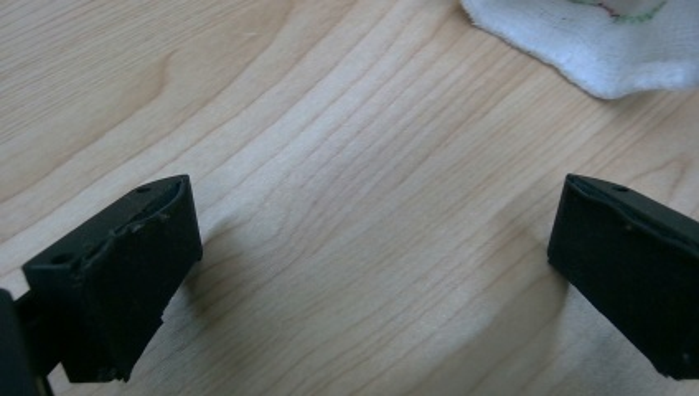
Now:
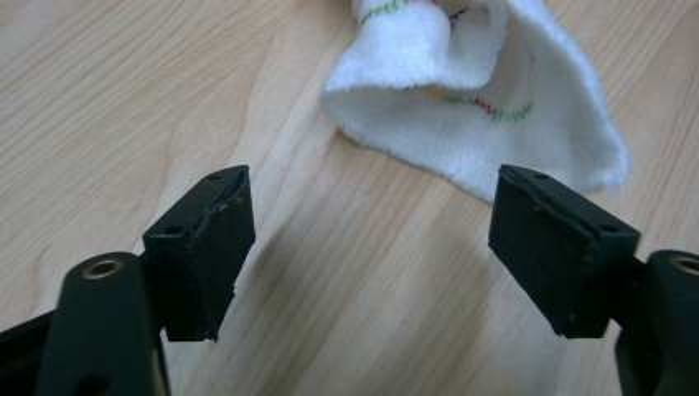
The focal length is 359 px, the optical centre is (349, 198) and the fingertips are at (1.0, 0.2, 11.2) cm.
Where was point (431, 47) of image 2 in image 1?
out of view
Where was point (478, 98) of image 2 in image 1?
[602, 3]
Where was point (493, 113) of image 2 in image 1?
[616, 16]
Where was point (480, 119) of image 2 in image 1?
[601, 19]
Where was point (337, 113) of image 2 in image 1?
out of view
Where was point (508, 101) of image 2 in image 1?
[635, 6]
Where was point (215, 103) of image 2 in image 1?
out of view
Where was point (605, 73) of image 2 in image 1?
out of view
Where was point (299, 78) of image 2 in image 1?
out of view
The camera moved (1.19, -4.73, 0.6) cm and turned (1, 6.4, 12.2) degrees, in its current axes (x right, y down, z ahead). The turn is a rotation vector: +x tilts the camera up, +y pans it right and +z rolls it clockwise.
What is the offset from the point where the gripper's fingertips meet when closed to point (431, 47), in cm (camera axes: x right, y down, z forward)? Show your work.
In image 1: out of view, so can't triangulate
Depth by eye: about 11.8 cm
Right of the camera = (x - centre x) * depth / focal length = (431 - 349) * 11.8 / 359 = 2.7 cm
Down from the camera = (y - centre y) * depth / focal length = (47 - 198) * 11.8 / 359 = -5.0 cm
From the fingertips = (right, down, depth) - fingertips = (2.7, -5.0, 11.8) - (1.0, 0.2, 11.2) = (1.7, -5.2, 0.6) cm
Between the fingers? no
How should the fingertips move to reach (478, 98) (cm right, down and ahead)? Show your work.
In image 1: (602, 3)
Lens distortion: small
With the camera's turn undone = (602, 3) rotated by (-1, -6.4, -12.2) degrees = (503, -19)
Disparity in y = -19 - 98 = -117 px
Pixels from centre = -19 - 198 = -217 px
Depth = (focal length * move down - pixels from centre * move ahead) / disparity = (359 * (-4.73) - (-217) * 0.6) / (-117) = (-1698.07 - (-130.2)) / (-117) = -1567.87 / (-117) = 13.4 cm
Right of the camera = (x - centre x) * depth / focal length = (478 - 349) * 13.4 / 359 = 4.8 cm
Down from the camera = (y - centre y) * depth / focal length = (98 - 198) * 13.4 / 359 = -3.7 cm
From the fingertips = (right, down, depth) - fingertips = (4.8, -3.7, 13.4) - (1.0, 0.2, 11.2) = (3.8, -3.9, 2.2) cm
Between the fingers? no
